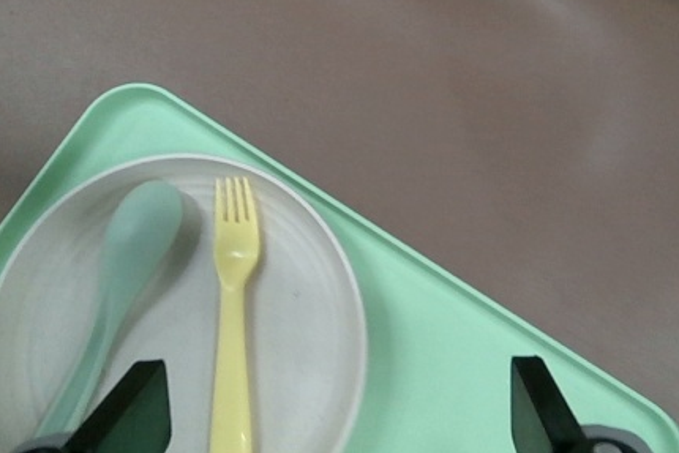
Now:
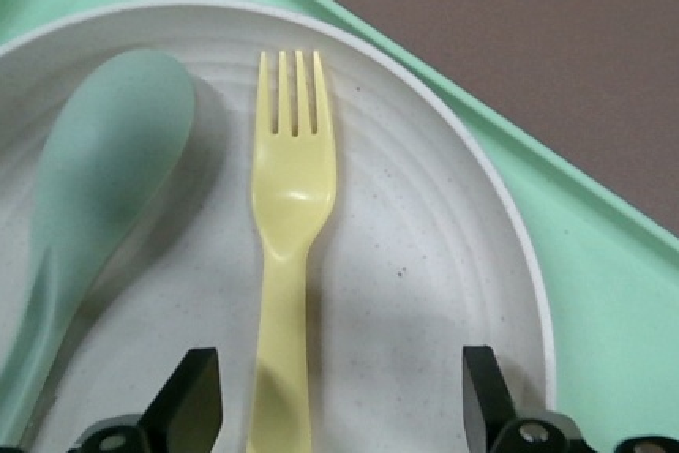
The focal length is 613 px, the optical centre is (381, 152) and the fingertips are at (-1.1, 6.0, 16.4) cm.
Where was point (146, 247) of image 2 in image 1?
[158, 285]
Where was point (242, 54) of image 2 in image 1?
[207, 179]
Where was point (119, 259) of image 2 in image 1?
[145, 292]
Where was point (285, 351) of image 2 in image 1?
[232, 337]
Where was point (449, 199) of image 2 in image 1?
[319, 252]
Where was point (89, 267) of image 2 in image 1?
[128, 298]
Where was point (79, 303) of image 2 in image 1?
[123, 318]
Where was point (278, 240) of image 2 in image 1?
[228, 279]
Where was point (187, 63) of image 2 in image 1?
[178, 186]
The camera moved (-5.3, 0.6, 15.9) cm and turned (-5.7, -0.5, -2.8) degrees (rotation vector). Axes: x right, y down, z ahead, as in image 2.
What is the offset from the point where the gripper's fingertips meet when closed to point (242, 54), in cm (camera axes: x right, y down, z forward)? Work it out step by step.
Match in image 1: (207, 179)
Lens distortion: small
Without the rotation = (207, 179) rotated by (5.7, 0.5, 2.8) degrees = (213, 110)
Parallax in y = 110 - 54 = 56 px
Pixels from centre = 110 - 152 = -42 px
Depth = (focal length * move down - pixels from centre * move ahead) / parallax = (613 * 0.6 - (-42) * 15.9) / 56 = (367.8 - (-667.8)) / 56 = 1035.6 / 56 = 18.5 cm
Right of the camera = (x - centre x) * depth / focal length = (242 - 381) * 18.5 / 613 = -4.2 cm
Down from the camera = (y - centre y) * depth / focal length = (54 - 152) * 18.5 / 613 = -3.0 cm
From the fingertips = (right, down, depth) - fingertips = (-4.2, -3.0, 18.5) - (-1.1, 6.0, 16.4) = (-3.1, -9.0, 2.1) cm
Is that point where the fingertips would close? no
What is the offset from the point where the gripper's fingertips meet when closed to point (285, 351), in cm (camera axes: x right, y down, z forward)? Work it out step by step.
Match in image 1: (232, 337)
Lens distortion: small
Without the rotation = (232, 337) rotated by (5.7, 0.5, 2.8) degrees = (234, 265)
Parallax in y = 265 - 351 = -86 px
Pixels from centre = 265 - 152 = 113 px
Depth = (focal length * move down - pixels from centre * move ahead) / parallax = (613 * 0.6 - 113 * 15.9) / (-86) = (367.8 - 1796.7) / (-86) = -1428.9 / (-86) = 16.6 cm
Right of the camera = (x - centre x) * depth / focal length = (285 - 381) * 16.6 / 613 = -2.6 cm
Down from the camera = (y - centre y) * depth / focal length = (351 - 152) * 16.6 / 613 = 5.4 cm
From the fingertips = (right, down, depth) - fingertips = (-2.6, 5.4, 16.6) - (-1.1, 6.0, 16.4) = (-1.5, -0.6, 0.2) cm
Is that point where the fingertips would close? yes
